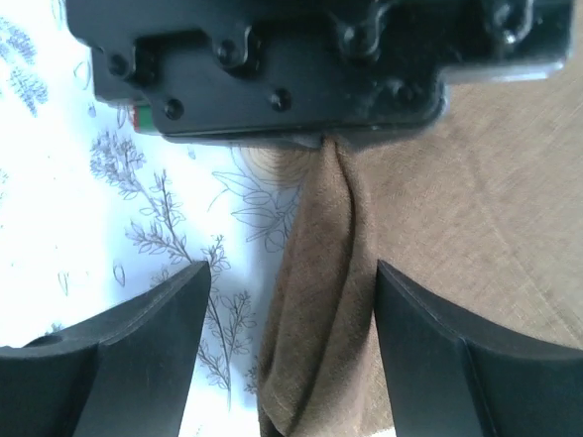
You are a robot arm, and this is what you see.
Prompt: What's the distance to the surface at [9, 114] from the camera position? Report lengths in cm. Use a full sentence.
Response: The surface at [9, 114] lies at roughly 12.6 centimeters from the camera.

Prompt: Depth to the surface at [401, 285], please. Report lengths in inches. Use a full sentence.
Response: The surface at [401, 285] appears at a camera distance of 4.4 inches.

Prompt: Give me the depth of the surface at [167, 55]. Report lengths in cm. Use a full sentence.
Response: From where the picture was taken, the surface at [167, 55] is about 6.8 centimeters away.

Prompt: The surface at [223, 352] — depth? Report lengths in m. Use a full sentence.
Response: Measured from the camera, the surface at [223, 352] is 0.162 meters away.

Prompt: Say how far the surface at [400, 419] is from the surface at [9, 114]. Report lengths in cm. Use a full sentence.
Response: As the crow flies, the surface at [400, 419] to the surface at [9, 114] is 15.3 centimeters.

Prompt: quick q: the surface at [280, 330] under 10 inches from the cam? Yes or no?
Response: Yes

